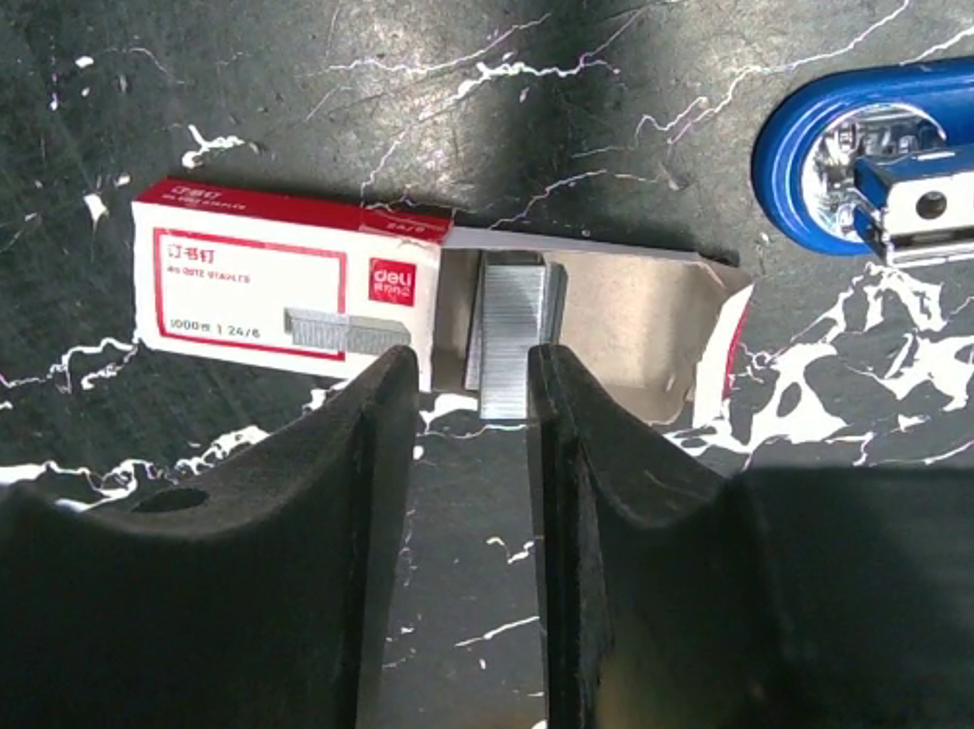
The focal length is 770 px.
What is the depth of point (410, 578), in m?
0.219
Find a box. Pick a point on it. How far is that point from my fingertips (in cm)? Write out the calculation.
Where the fingertips would meet: pixel (472, 358), depth ≈ 14.9 cm
Box: pixel (251, 276), depth ≈ 16.4 cm
Forward = object depth − fingertip depth = 16.4 − 14.9 = 1.5 cm
Right of the fingertips ≈ -4.8 cm
Down from the fingertips ≈ -1.6 cm
Total distance = √(forward² + right² + down²) = √(1.5² + (-4.8)² + (-1.6)²) = 5.3 cm
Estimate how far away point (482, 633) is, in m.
0.225
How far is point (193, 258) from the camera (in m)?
0.163
